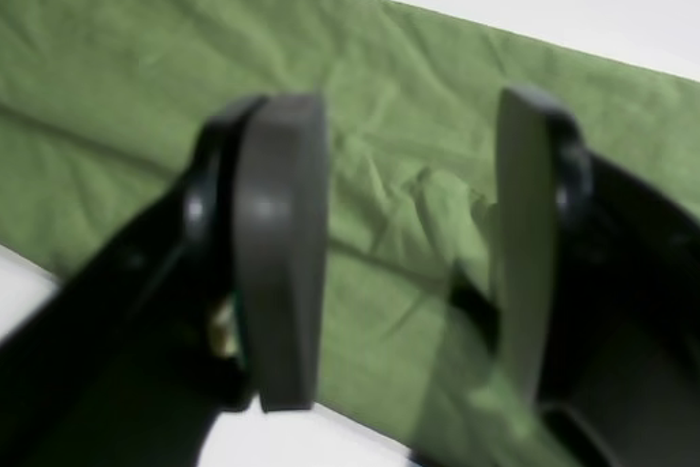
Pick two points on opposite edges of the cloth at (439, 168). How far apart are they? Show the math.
Physical size ≈ 18.8 cm
Opposite edges: (374, 430), (476, 24)
Apparent size = sqrt((476 - 374)^2 + (430 - 24)^2) = 419 px
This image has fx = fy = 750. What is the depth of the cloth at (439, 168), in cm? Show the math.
Distance from the camera = focal length * physical size / apparent size = 750 * 18.8 / 419 = 33.7 cm
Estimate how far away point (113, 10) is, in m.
0.36
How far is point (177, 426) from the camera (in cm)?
7.9
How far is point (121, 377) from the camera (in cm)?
6.6
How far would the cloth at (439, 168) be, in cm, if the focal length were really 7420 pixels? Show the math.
Distance from the camera = focal length * physical size / apparent size = 7420 * 18.8 / 419 = 332.9 cm
